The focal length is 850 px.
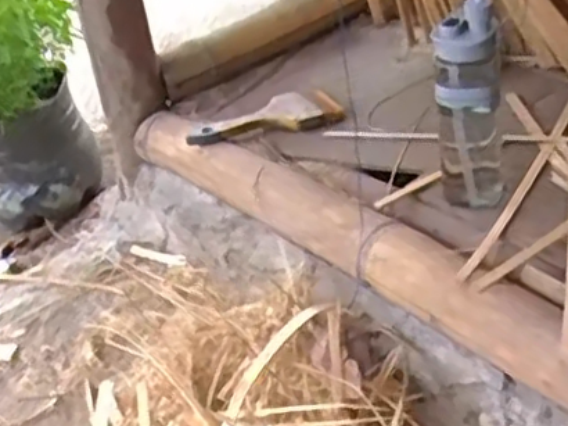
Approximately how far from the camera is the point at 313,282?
1.018m

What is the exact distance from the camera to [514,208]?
987mm

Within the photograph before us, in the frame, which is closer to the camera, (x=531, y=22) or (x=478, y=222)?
(x=478, y=222)

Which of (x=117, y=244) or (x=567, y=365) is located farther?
(x=117, y=244)

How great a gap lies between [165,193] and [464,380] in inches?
22.11

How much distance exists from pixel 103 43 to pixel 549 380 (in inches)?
30.16

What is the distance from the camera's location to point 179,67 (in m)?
1.304

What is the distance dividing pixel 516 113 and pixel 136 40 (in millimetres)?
530

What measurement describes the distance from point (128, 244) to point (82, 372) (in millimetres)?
253

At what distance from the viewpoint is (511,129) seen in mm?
1116

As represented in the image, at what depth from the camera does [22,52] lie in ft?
4.253

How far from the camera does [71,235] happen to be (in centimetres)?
146.6

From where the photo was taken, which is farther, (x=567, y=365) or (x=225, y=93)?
(x=225, y=93)

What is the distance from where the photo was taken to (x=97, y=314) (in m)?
1.193

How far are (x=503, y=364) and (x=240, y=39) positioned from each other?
0.712m

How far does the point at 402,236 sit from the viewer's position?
0.918m

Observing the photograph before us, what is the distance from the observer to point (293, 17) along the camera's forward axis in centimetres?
136.9

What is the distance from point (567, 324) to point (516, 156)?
338 millimetres

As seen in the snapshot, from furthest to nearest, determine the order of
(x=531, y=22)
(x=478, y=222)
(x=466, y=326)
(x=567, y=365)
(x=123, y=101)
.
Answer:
1. (x=123, y=101)
2. (x=531, y=22)
3. (x=478, y=222)
4. (x=466, y=326)
5. (x=567, y=365)

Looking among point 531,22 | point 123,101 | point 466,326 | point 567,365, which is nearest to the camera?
point 567,365

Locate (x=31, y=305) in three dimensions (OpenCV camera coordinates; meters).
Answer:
(-0.357, 0.132, 1.228)

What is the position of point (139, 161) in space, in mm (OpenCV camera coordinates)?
(-217, -77, 1301)

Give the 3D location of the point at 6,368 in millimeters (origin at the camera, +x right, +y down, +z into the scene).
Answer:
(-366, 206, 1145)
